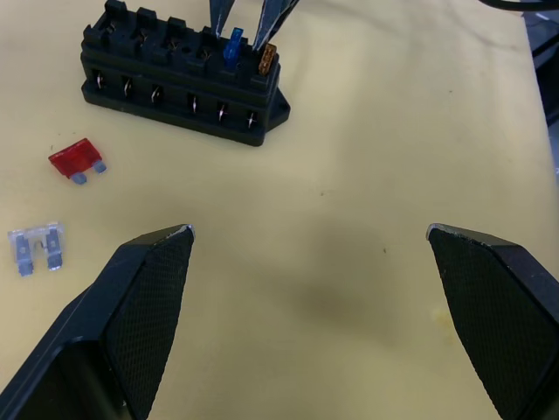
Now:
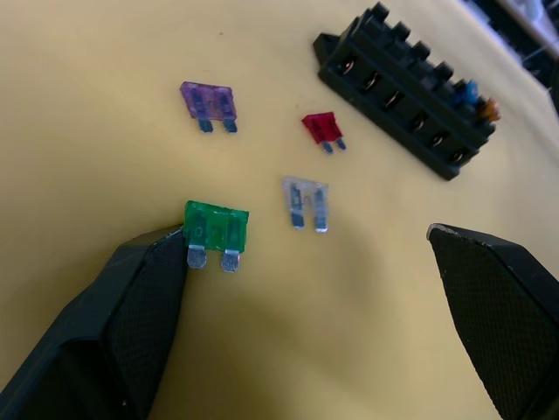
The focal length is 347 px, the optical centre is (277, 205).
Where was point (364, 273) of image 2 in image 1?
hidden
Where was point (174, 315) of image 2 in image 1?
on the gripper
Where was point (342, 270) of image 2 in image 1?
hidden
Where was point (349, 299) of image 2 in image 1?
hidden
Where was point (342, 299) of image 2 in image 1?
hidden
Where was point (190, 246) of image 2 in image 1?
out of view
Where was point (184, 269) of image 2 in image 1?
on the gripper
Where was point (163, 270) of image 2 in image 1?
on the gripper
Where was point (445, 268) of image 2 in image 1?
on the gripper
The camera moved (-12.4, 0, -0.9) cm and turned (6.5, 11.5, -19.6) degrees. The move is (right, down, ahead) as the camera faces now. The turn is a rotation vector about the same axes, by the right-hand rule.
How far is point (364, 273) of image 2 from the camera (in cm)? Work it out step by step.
Same point in image 1: hidden, so can't triangulate
Depth: about 12.5 cm
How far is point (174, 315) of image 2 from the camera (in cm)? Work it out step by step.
Same point in image 1: it moves with the camera, so can't triangulate
Depth: about 8.3 cm
